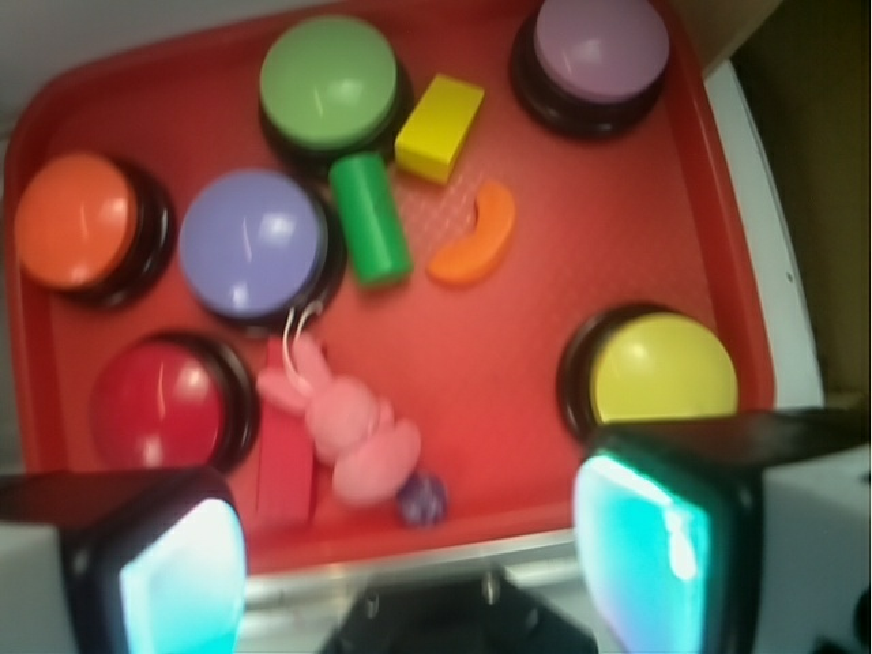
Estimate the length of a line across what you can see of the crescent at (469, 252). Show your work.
Real size ≈ 5.9 cm
Edge pixels: (447, 285), (511, 193)
Size in pixels = √((511 - 447)² + (285 - 193)²) = 112 px
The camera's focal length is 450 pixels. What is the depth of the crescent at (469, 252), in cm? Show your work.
Distance from the camera = focal length · real size / size in pixels = 450 · 5.9 / 112 = 23.7 cm
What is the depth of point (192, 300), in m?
0.249
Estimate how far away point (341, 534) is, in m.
0.233
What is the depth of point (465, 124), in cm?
23.6
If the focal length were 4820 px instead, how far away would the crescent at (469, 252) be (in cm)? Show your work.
Distance from the camera = focal length · real size / size in pixels = 4820 · 5.9 / 112 = 253.9 cm
